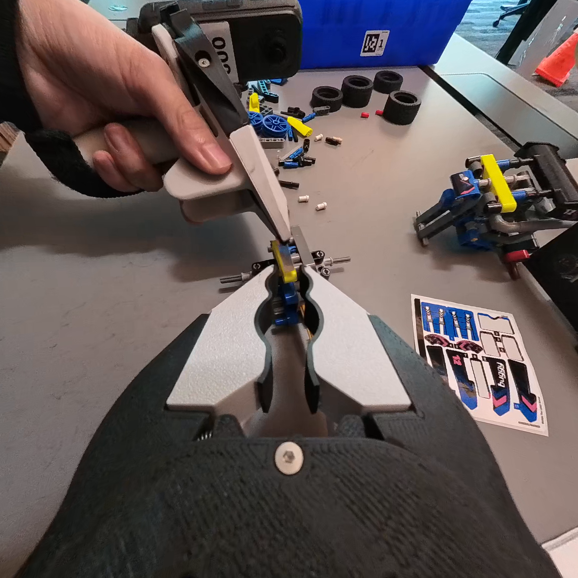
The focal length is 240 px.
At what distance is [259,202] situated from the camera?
14.8cm

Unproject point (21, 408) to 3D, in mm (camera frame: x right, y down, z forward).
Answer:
(-157, 70, 142)

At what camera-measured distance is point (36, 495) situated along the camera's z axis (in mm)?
124

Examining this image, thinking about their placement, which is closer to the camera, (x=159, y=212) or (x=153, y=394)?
(x=153, y=394)

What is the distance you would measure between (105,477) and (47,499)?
0.430 ft

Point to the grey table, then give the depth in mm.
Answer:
(94, 312), 174 mm

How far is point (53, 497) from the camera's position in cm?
12.4

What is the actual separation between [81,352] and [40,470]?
0.063 m

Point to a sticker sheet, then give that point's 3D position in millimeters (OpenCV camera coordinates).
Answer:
(475, 359), at (132, 50, 171)

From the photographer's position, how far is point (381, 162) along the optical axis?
0.930ft

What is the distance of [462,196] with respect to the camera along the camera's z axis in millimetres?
178

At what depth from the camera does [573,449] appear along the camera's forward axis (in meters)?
0.147

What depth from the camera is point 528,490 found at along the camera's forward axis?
0.136m

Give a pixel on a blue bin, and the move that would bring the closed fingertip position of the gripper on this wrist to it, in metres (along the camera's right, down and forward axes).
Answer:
(375,28), offset (0.132, -0.383, 0.217)

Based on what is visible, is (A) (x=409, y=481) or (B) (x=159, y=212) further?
(B) (x=159, y=212)

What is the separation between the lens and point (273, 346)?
0.556 feet

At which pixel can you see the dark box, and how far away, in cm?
(556, 275), 19.0 cm

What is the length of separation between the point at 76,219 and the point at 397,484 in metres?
0.286

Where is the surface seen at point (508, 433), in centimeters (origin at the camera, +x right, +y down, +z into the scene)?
(13.5, 8.9, 15.0)

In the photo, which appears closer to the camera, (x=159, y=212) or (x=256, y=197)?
(x=256, y=197)

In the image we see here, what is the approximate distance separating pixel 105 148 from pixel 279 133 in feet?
0.613
